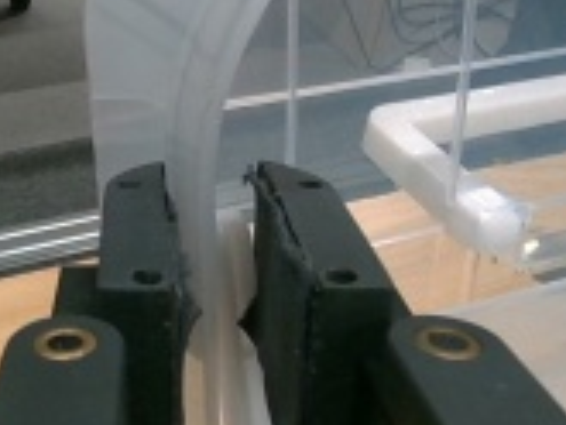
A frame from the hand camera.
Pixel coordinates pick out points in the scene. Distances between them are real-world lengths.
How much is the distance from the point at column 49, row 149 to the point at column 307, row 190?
The 3D distance between the point at column 49, row 149 and the point at column 307, row 190 comes to 134.0 centimeters.
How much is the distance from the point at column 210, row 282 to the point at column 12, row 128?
The 3D distance between the point at column 210, row 282 and the point at column 12, row 128 comes to 139.5 centimeters.
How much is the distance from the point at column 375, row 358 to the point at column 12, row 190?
The 3D distance between the point at column 375, row 358 and the point at column 12, row 190 comes to 127.9 centimeters.
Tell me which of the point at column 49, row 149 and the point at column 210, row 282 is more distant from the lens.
For the point at column 49, row 149 versus the point at column 210, row 282, the deeper object is the point at column 49, row 149.
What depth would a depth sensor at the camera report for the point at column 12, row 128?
The distance from the camera to the point at column 12, row 128 is 138.4 centimeters.
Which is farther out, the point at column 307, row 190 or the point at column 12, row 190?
Of the point at column 307, row 190 and the point at column 12, row 190, the camera is farther from the point at column 12, row 190.
